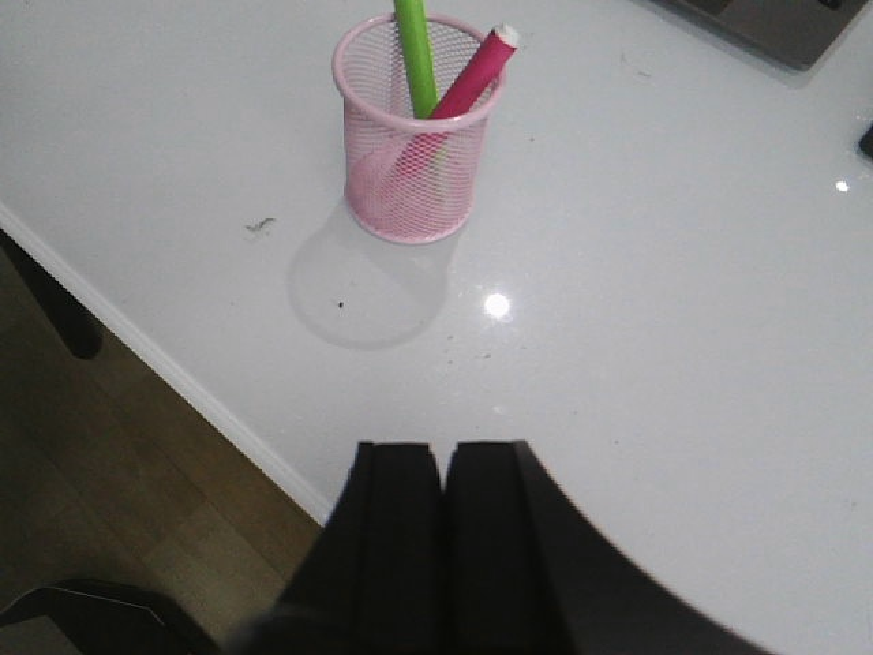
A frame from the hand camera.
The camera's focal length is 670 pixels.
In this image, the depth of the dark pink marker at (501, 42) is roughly 33.3 centimetres.
